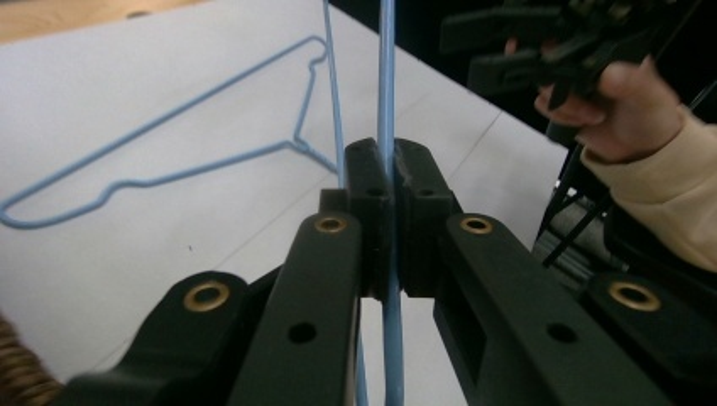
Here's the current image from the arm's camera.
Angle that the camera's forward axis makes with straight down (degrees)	42
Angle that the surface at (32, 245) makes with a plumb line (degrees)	90
